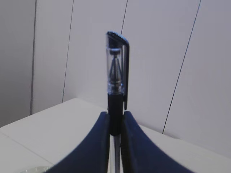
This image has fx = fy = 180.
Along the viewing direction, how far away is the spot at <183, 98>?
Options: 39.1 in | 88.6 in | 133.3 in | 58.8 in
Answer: 39.1 in
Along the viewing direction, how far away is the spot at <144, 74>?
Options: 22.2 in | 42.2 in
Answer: 42.2 in
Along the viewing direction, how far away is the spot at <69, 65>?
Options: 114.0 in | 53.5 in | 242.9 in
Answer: 53.5 in
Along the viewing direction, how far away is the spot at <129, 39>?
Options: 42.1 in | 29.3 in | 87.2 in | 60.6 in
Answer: 42.1 in
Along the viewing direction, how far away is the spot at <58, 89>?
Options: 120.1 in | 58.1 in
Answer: 58.1 in
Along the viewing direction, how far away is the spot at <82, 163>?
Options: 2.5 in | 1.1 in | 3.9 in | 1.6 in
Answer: 2.5 in
